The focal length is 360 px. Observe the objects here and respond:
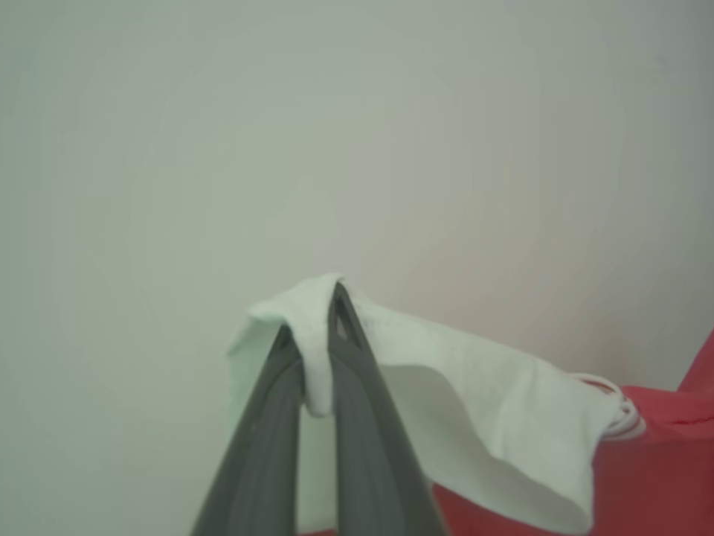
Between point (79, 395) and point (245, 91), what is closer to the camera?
point (79, 395)

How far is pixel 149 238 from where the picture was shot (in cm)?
23.3

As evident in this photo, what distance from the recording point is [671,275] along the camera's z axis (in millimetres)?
445

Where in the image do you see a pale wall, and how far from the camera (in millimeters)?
(59,150), 213 millimeters

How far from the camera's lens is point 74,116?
0.711ft

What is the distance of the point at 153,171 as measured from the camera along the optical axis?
9.25 inches

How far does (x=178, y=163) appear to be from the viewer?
0.791ft

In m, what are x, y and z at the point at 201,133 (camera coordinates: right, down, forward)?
(-0.111, -0.096, 0.248)

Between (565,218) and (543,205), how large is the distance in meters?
0.03

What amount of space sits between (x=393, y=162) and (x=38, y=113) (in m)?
0.26

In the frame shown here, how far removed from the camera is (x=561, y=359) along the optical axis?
0.38 m

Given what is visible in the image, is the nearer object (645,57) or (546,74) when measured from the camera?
(546,74)

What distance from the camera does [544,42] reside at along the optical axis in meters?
0.37

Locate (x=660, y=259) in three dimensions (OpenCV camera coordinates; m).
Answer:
(0.342, -0.009, 0.436)

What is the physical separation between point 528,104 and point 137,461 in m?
0.45

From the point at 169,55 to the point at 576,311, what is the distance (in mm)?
426

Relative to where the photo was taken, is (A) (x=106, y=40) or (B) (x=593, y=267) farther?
(B) (x=593, y=267)

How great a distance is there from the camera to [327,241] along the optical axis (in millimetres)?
282
